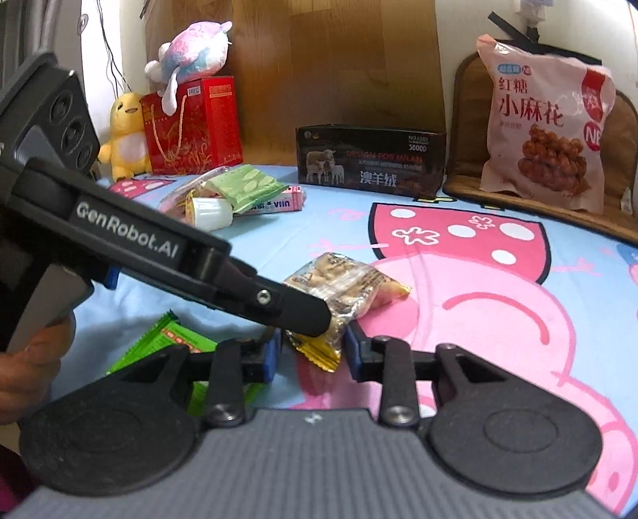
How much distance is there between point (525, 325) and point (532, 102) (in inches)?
12.39

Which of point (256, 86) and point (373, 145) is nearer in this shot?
point (373, 145)

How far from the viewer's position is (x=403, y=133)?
0.333m

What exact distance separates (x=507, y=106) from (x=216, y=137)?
1.675 ft

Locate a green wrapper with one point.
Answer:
(154,338)

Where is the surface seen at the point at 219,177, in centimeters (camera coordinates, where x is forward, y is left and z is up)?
(31.4, 10.5, 8.8)

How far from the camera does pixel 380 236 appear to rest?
0.868 ft

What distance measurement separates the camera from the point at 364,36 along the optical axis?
15.00 inches

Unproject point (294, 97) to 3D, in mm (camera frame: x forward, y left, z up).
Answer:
(508, 35, 303)

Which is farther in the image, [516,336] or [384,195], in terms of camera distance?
[384,195]

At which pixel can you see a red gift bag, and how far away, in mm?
[191,124], 512 mm

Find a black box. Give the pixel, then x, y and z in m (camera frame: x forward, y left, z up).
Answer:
(371, 160), at (0.368, -0.076, 0.125)

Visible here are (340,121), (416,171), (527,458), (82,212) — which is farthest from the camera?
(340,121)

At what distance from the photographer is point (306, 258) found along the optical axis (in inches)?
9.42

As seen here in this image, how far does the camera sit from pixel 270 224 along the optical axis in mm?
303

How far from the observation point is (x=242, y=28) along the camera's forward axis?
467 millimetres

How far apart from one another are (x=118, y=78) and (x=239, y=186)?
804 millimetres

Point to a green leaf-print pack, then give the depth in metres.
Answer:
[243, 188], 0.297 metres

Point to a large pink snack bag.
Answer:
[542,124]

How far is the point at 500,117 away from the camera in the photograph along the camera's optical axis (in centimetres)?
31.6

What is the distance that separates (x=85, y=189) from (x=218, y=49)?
0.570m

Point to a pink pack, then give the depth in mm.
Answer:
[279,204], 323 mm

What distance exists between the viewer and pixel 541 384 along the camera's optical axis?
11.2 centimetres
